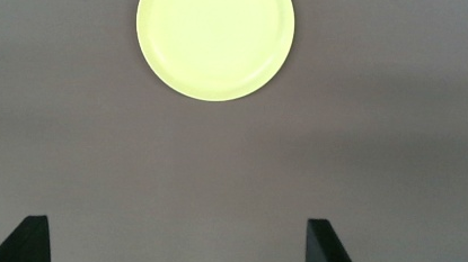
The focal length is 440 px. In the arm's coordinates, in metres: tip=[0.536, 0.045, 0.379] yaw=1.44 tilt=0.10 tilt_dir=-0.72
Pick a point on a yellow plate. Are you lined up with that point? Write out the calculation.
Yellow plate: at (214, 16)
Spot straight below the gripper: (217, 57)
Gap right in the picture ~ -0.003 m
Gap up in the picture ~ 0.051 m
Picture right, in the arm's axes = (cos(yaw), sin(yaw)) = (cos(1.44), sin(1.44)) = (0.130, 0.991)
Picture up, in the arm's axes = (-sin(yaw), cos(yaw)) = (-0.991, 0.130)
Move = gap right * picture right + gap up * picture up = -0.003 * (0.130, 0.991) + 0.051 * (-0.991, 0.130) = (-0.051, 0.004) m
New position = tip + move = (0.536, 0.045) + (-0.051, 0.004) = (0.485, 0.049) m
Length of the move = sqrt((-0.051)**2 + 0.004**2) = 0.051 m
Lined up (within 0.02 m)? 0.051 >= 0.02, so no
